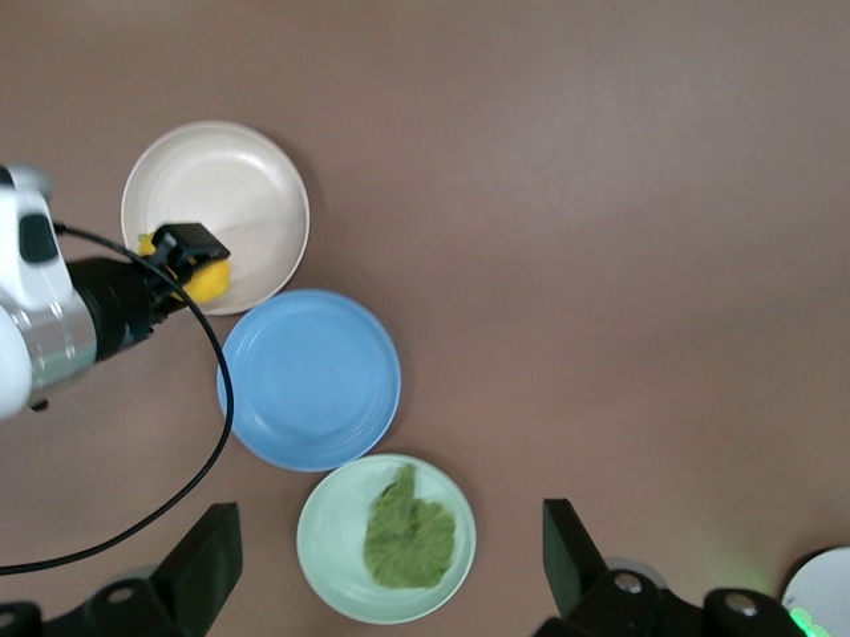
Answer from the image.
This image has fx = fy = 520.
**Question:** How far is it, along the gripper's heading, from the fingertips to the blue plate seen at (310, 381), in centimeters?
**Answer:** It's 40.5 cm.

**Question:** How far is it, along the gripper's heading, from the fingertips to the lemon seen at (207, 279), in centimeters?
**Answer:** It's 31.7 cm.

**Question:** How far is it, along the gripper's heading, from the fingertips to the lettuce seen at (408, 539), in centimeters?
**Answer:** It's 37.9 cm.

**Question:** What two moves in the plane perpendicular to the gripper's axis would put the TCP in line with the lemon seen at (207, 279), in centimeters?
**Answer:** The in-plane displacement from the gripper axis to the lemon seen at (207, 279) amounts to 18.8 cm left and 6.2 cm up.

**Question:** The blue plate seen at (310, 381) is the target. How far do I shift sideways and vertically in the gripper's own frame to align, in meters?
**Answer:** The sideways and vertical offset from the gripper's axis to the blue plate seen at (310, 381) is 0.117 m left and 0.055 m down.

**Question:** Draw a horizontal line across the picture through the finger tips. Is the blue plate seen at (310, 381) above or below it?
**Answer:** In the picture, the blue plate seen at (310, 381) is above the finger tips.

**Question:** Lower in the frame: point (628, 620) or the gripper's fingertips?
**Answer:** In the frame, point (628, 620) appears lower than the gripper's fingertips.

